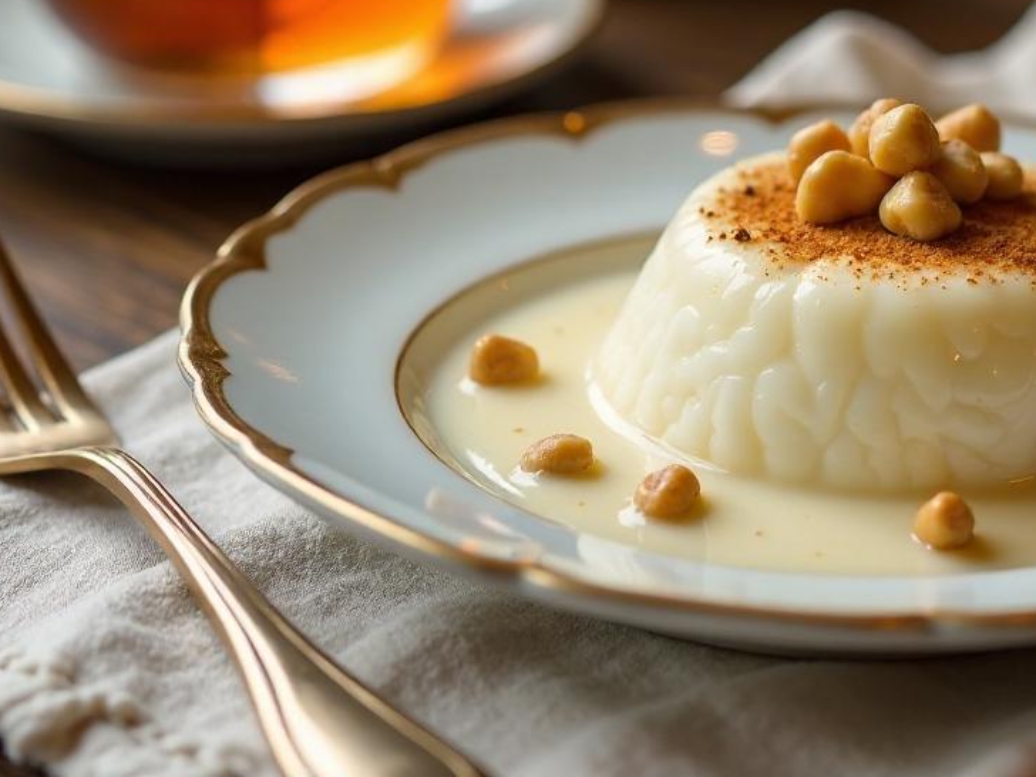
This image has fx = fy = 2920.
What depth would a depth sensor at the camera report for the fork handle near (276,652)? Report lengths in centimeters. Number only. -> 39.3
